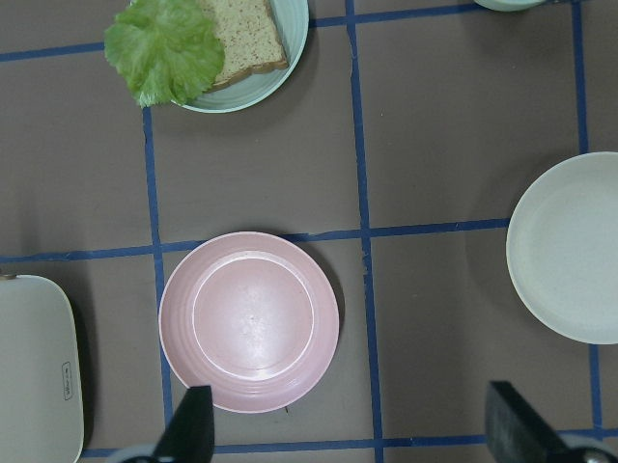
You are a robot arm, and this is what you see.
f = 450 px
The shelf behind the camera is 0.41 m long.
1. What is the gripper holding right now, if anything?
Nothing
2. Sideways adjustment for the pink plate near (x=249, y=321)?
left 8.7 cm
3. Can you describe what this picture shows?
A gripper is above a dark surface marked with a grid of blue lines, with an empty pink plate, a white plate, and a pale green plate with bread and a lettuce leaf on it.
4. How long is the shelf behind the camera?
The shelf behind the camera is 0.41 m long.
5. Report the distance the pink plate near (x=249, y=321) lies ahead of the fingertips along the gripper's heading.
34.9 cm
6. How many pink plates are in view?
One
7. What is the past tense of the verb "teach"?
The past tense of "teach" is "taught".
